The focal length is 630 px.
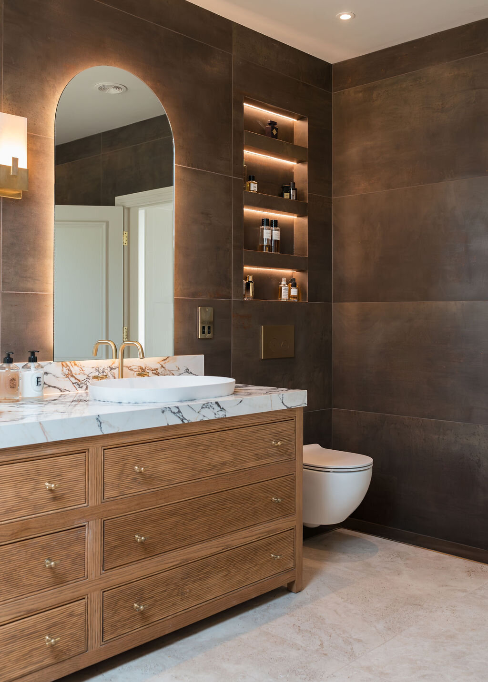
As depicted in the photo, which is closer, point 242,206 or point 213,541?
point 213,541

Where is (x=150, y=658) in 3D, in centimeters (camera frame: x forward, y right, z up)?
(204, -30, -104)

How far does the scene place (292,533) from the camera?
2500 mm

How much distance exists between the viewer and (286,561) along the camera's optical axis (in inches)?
97.6

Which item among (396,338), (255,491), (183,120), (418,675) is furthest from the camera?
(396,338)

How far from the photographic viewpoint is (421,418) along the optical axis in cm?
317

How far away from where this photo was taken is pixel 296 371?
333 centimetres

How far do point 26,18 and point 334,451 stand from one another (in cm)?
233

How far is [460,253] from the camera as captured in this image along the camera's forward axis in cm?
300

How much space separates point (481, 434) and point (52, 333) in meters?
1.99

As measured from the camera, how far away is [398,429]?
3.27m

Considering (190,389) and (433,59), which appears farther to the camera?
(433,59)

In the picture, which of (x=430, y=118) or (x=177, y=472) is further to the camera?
(x=430, y=118)

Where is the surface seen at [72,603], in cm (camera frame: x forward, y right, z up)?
(179, -49, -75)

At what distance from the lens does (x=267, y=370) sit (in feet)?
10.4

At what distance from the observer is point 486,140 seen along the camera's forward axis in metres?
2.91

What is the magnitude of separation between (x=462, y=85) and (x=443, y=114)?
0.15 metres

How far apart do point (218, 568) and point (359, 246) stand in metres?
1.93

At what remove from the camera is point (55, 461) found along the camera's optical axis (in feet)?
5.71

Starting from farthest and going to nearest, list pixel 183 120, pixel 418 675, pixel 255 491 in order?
pixel 183 120, pixel 255 491, pixel 418 675

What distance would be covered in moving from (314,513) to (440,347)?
1018mm

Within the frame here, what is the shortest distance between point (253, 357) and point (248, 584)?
113 cm

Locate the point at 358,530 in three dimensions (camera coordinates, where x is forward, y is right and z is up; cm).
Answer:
(341, 62, -103)
